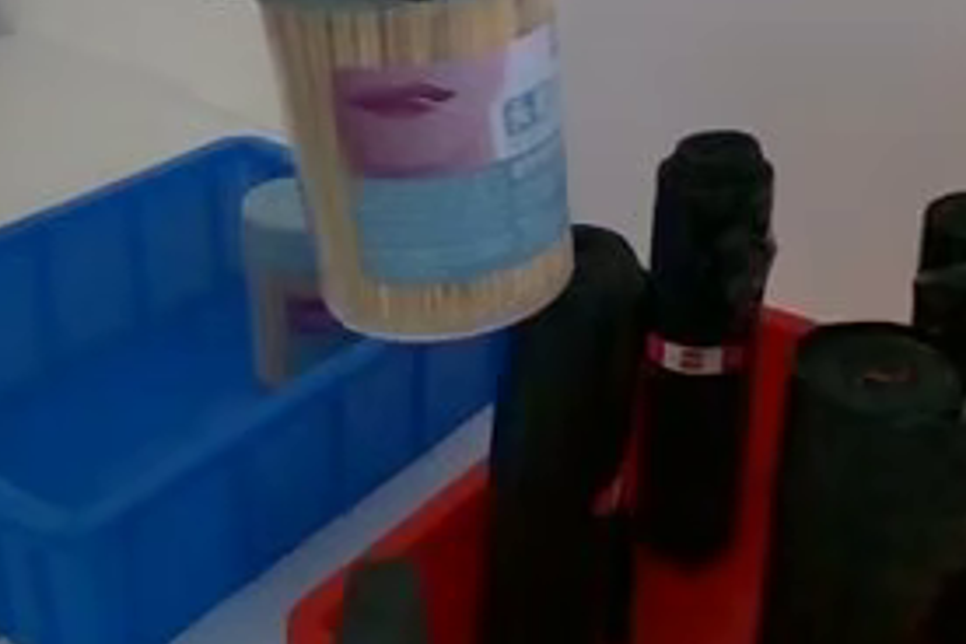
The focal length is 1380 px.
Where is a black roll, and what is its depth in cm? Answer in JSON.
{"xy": [558, 579], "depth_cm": 39.7}
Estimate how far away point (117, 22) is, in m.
0.855
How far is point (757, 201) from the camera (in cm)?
45.1
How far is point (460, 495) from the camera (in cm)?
42.2
